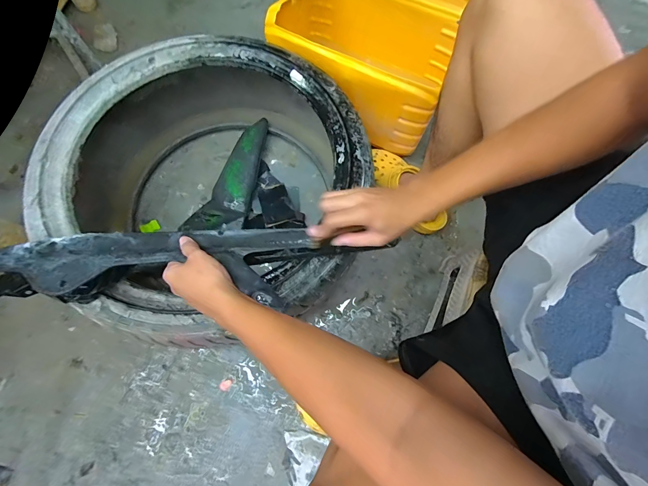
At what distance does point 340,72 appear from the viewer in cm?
61.7

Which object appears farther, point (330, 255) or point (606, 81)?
point (330, 255)

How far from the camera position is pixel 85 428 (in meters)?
0.60

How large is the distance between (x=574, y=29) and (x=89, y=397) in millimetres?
960

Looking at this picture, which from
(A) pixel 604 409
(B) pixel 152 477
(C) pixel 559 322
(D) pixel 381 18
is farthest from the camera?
(D) pixel 381 18

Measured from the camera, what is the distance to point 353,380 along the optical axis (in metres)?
0.24

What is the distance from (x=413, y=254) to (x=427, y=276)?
6.0cm

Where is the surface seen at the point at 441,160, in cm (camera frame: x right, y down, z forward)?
(20.6, -14.6, 54.4)

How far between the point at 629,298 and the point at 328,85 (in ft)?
1.78

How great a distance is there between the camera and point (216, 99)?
75.1cm

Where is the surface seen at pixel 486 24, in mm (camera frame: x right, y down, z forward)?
(189, -254, 358)

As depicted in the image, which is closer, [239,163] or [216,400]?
[216,400]

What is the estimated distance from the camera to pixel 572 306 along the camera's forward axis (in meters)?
0.21

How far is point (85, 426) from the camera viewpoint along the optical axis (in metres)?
0.60

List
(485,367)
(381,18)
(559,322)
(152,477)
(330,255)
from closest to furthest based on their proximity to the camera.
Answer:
(559,322)
(485,367)
(330,255)
(152,477)
(381,18)

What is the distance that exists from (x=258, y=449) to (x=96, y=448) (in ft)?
1.02

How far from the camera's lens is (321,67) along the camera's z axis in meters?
0.62

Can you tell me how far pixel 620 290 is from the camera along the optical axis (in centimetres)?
18.6

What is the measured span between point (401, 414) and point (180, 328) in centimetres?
34.8

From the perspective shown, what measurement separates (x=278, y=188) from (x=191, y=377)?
457 mm

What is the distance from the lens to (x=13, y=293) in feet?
1.43

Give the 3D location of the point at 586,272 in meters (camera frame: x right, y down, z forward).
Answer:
(0.176, 0.020, 0.207)

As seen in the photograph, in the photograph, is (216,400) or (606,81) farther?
(216,400)
